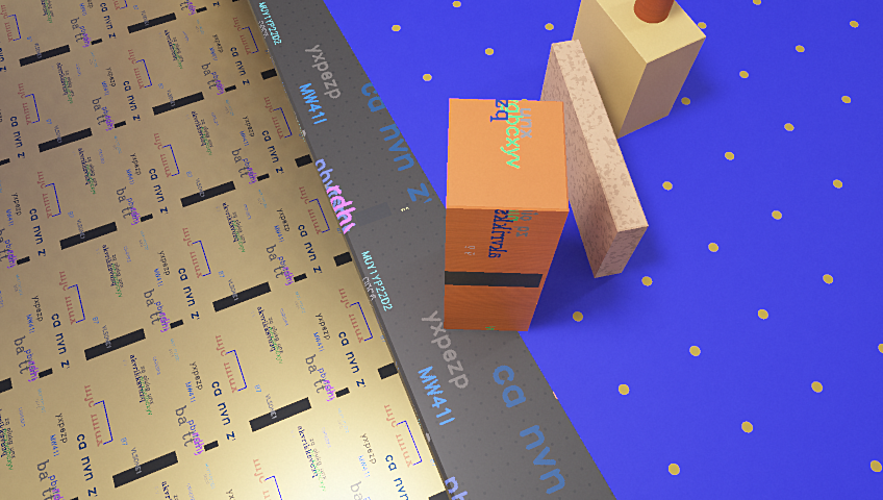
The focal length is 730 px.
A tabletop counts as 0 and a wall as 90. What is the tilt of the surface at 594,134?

about 0°

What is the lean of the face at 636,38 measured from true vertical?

about 89°

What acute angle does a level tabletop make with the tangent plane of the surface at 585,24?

about 90°

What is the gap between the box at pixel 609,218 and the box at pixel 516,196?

about 1.4 inches

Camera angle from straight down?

about 25°

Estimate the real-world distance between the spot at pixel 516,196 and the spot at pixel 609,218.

about 4.6 inches

